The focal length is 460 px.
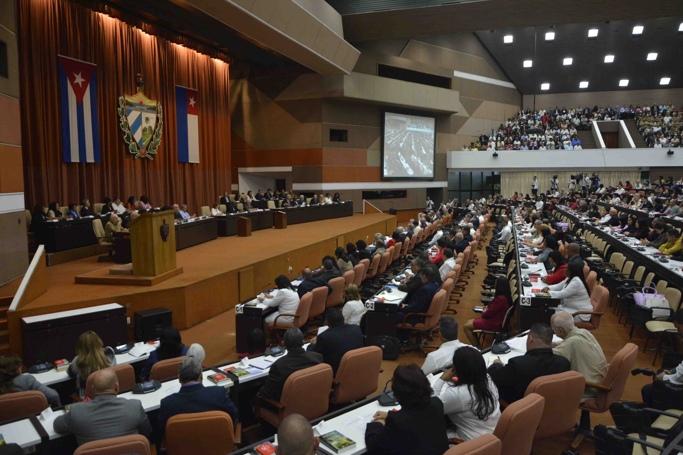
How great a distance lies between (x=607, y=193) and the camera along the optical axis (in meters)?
21.1

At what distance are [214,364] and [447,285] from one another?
3.36m

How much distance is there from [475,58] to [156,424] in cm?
2738

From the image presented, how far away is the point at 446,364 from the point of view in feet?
12.6

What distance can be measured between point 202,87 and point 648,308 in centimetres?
1610

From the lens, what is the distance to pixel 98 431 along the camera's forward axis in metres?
2.90

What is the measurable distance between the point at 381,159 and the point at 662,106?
18.0 metres

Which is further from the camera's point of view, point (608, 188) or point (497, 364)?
point (608, 188)

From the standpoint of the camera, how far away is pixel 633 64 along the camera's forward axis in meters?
26.7

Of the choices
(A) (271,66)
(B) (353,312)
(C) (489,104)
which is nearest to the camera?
(B) (353,312)

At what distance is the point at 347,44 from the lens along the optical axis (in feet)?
57.8

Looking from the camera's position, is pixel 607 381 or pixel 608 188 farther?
pixel 608 188

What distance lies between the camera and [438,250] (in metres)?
9.96

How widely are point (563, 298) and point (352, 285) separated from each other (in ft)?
8.84

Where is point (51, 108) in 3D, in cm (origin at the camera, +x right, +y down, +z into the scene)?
(-733, -302, 1173)

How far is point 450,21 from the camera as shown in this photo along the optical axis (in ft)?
57.9

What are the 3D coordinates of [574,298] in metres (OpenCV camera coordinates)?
(3.00, 0.92, 5.97)

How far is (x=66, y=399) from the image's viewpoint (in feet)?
14.3

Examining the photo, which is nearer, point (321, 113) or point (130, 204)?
point (130, 204)

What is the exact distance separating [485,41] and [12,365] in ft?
92.2

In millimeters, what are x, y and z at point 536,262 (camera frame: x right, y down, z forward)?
(3511, 637, 8383)

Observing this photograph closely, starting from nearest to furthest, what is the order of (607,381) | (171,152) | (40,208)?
(607,381)
(40,208)
(171,152)

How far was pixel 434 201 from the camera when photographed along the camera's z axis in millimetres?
26719
